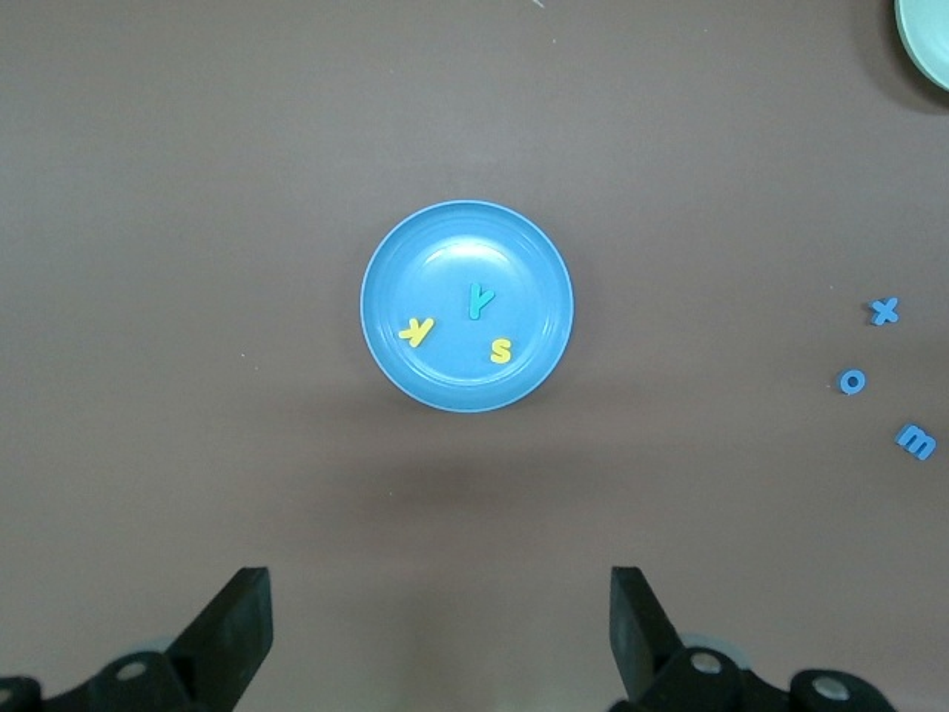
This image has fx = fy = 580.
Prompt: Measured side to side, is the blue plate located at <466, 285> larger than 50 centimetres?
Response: Nope.

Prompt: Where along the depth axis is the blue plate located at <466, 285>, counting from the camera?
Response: 55 centimetres.

